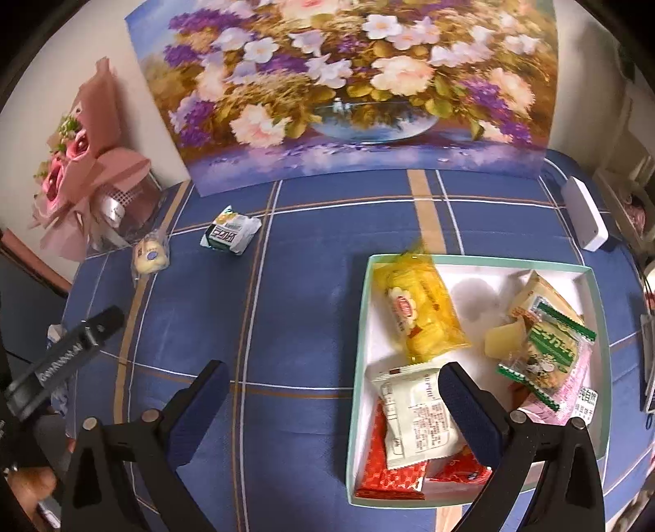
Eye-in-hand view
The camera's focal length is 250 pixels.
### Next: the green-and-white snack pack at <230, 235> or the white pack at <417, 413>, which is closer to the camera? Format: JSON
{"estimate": "white pack"}

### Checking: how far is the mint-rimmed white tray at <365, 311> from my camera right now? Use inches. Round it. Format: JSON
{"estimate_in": 9}

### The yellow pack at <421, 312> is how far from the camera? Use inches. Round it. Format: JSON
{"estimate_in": 8}

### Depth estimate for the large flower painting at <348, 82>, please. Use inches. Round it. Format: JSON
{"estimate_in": 9}

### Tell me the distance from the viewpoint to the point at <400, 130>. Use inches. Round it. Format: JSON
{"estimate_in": 11}

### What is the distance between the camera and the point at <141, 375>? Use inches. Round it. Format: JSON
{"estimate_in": 10}

